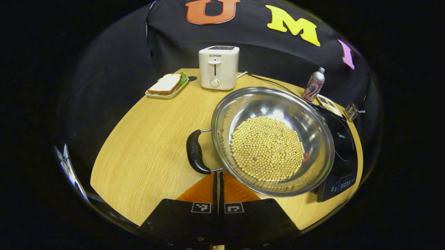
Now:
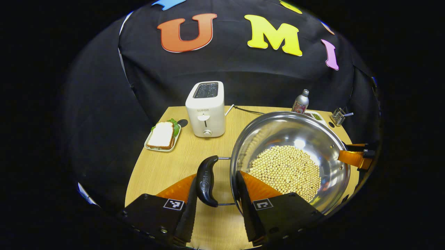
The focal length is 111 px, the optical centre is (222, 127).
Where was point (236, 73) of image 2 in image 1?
[253, 46]
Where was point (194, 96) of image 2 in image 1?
[209, 48]
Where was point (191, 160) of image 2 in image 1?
[188, 108]
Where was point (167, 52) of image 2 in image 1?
[189, 23]
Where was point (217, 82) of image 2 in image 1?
[233, 47]
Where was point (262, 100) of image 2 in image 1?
[276, 77]
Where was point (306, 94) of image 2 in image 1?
[322, 71]
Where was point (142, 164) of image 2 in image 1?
[136, 110]
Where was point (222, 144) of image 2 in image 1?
hidden
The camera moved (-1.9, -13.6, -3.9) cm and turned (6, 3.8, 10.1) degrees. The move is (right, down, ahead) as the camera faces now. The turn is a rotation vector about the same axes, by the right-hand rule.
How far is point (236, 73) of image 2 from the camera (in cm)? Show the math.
Same point in image 1: (253, 46)
Lens distortion: too large to triangulate
Depth by eye: about 51.6 cm
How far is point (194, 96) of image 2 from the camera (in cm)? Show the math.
Same point in image 1: (209, 48)
Lens distortion: too large to triangulate
Depth by eye: about 34.9 cm
